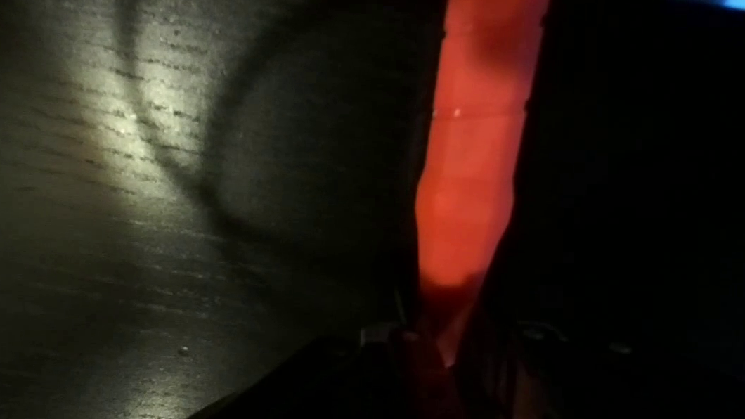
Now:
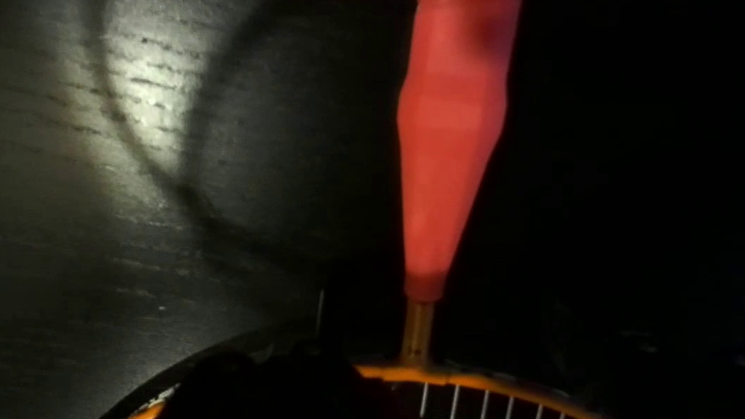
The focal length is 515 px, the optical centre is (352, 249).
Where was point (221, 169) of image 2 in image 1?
[242, 182]
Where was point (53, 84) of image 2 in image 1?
[78, 109]
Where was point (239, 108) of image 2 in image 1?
[258, 123]
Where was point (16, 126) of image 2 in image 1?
[43, 151]
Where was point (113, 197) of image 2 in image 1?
[139, 214]
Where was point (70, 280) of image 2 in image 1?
[99, 297]
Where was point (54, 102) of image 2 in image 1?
[79, 126]
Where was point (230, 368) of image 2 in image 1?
on the gripper
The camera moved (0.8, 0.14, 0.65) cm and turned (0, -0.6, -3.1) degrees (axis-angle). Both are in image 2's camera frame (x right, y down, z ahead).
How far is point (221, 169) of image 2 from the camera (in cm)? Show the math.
Match in image 1: (242, 182)
Lens distortion: small
Corrected for the turn = (242, 182) rotated by (0, 0.6, 3.1) degrees = (251, 176)
Shift in x = 251 - 221 = 30 px
Pixels from centre = 251 - 352 = -101 px
Depth = (focal length * move right - pixels from centre * move ahead) / shift = (515 * 0.8 - (-101) * 0.65) / 30 = (412 - (-65.65)) / 30 = 477.65 / 30 = 15.9 cm
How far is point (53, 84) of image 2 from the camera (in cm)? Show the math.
Match in image 1: (78, 109)
Lens distortion: small
Corrected for the turn = (78, 109) rotated by (0, 0.6, 3.1) degrees = (93, 95)
Shift in x = 93 - 53 = 40 px
Pixels from centre = 93 - 352 = -259 px
Depth = (focal length * move right - pixels from centre * move ahead) / shift = (515 * 0.8 - (-259) * 0.65) / 40 = (412 - (-168.35)) / 40 = 580.35 / 40 = 14.5 cm
